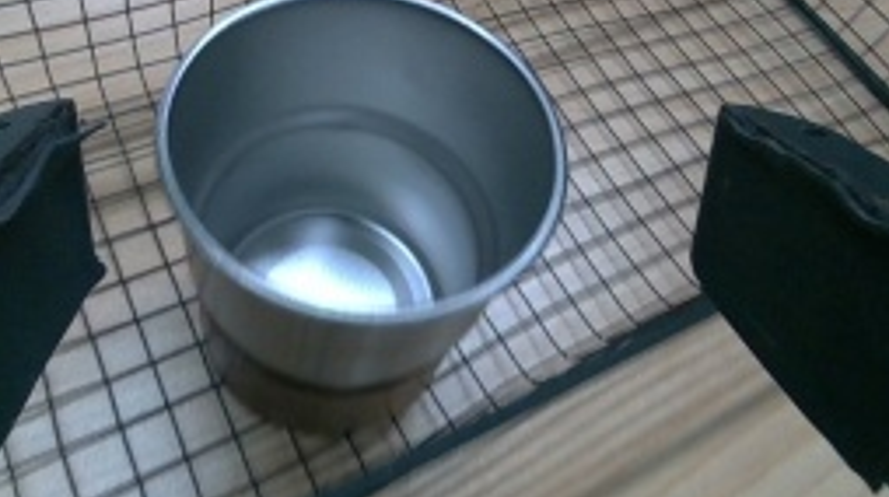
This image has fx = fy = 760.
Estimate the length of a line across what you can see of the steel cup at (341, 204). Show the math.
Actual size ≈ 7.4 cm
Edge pixels: (187, 247), (565, 143)
Size in the image = √((565 - 187)² + (247 - 143)²) = 392 px
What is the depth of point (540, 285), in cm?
22.9
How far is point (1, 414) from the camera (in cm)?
7.8
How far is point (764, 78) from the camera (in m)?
0.292
